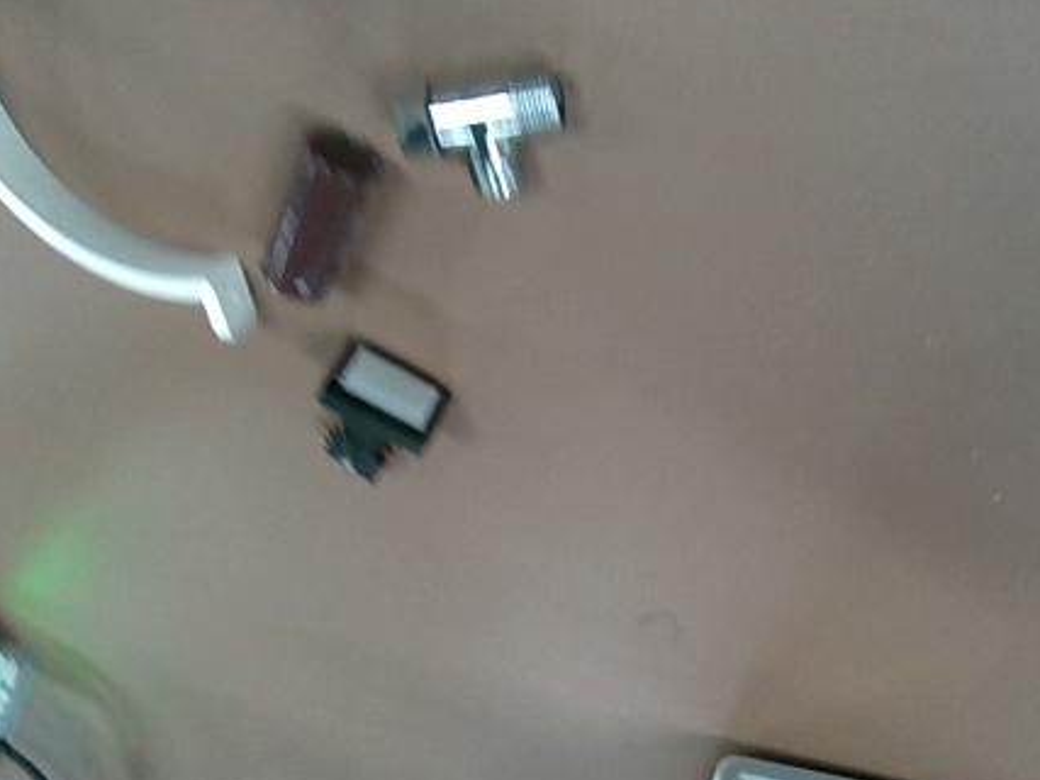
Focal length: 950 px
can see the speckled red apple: no
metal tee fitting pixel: (488, 125)
